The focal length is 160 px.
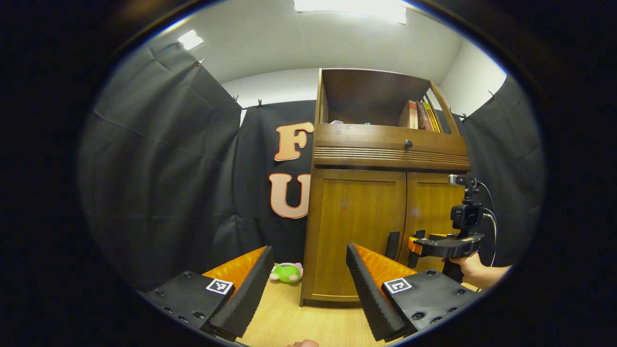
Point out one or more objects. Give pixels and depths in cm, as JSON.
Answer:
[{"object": "knob", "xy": [408, 143], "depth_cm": 38.5}, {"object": "wooden shoe cabinet", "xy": [387, 155], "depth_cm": 41.2}, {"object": "green plush toy", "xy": [286, 272], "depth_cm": 58.9}]

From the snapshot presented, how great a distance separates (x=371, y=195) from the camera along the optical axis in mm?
415

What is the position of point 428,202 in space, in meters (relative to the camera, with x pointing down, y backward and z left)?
(0.098, -0.368, -0.370)

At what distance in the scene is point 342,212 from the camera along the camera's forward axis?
16.64 inches

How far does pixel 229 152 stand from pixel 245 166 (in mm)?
193

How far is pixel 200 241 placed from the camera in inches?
26.96

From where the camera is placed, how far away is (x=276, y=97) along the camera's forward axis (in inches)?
54.82

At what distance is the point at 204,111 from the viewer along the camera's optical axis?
0.809 m

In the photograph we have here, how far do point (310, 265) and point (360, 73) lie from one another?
0.945 metres

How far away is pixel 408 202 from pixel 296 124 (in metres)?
0.982

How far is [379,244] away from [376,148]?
0.322 meters

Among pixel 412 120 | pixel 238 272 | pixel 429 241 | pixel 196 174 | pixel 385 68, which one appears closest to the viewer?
pixel 238 272

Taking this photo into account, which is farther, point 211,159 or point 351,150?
point 211,159

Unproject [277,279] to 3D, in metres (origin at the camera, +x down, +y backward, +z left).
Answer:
(0.615, -0.608, 0.159)

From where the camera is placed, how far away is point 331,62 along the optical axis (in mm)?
1760

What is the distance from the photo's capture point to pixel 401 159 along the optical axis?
400mm

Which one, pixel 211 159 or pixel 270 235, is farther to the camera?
pixel 270 235

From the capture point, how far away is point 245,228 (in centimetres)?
101.2
